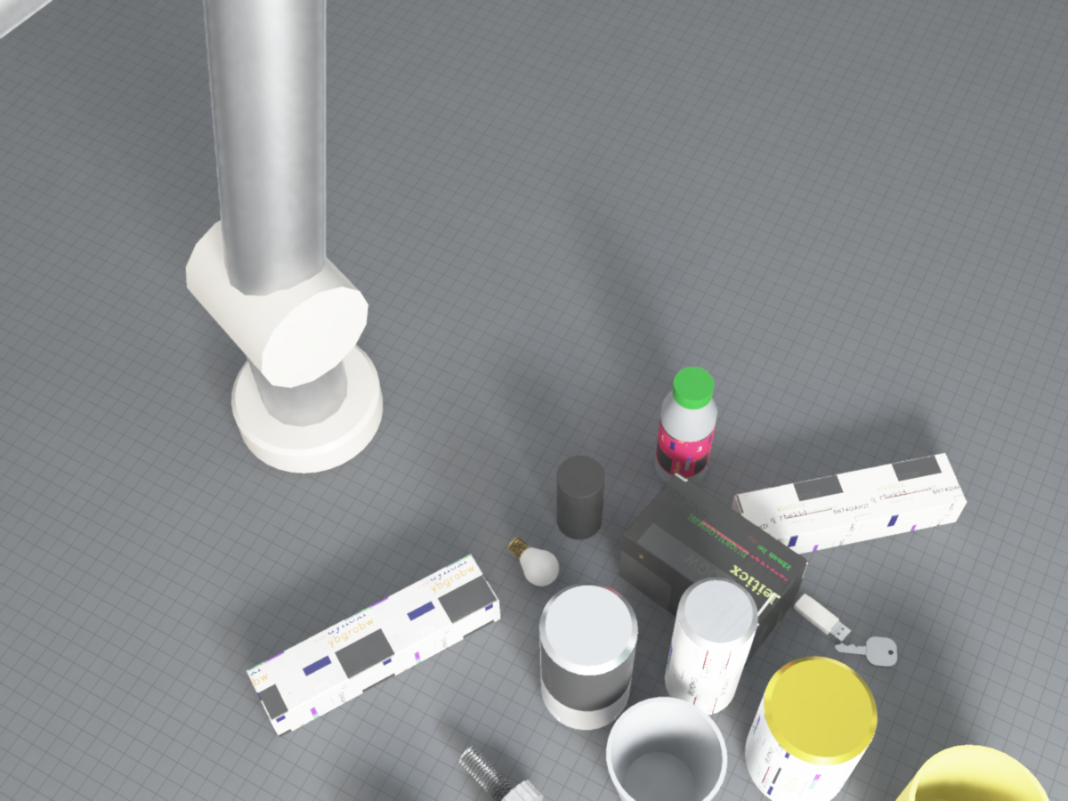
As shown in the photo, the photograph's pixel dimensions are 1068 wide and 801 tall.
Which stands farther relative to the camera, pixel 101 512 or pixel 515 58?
pixel 515 58

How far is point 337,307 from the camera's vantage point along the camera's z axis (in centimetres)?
95.7

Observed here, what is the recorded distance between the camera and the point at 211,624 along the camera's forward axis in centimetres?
102.4

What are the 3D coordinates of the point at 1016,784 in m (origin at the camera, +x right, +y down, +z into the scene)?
(0.312, 0.248, 0.858)

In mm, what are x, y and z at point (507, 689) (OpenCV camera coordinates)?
(-20, 216, 993)

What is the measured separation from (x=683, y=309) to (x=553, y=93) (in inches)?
11.42

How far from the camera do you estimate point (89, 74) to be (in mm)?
1343

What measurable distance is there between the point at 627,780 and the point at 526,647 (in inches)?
4.97

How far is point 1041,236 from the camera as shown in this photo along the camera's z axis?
1.215m

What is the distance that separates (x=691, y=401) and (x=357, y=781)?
36.8cm

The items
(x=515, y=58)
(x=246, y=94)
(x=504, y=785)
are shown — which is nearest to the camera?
(x=246, y=94)

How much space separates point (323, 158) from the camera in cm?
87.6

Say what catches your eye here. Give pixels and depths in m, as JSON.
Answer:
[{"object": "can", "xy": [810, 730], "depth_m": 0.861}, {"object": "bottle", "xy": [686, 426], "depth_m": 1.007}]

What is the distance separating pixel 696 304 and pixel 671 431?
198 millimetres

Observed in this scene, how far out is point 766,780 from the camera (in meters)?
0.922

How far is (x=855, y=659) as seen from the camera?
1001 mm

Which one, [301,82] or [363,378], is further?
[363,378]

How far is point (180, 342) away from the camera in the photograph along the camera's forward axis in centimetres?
116.5
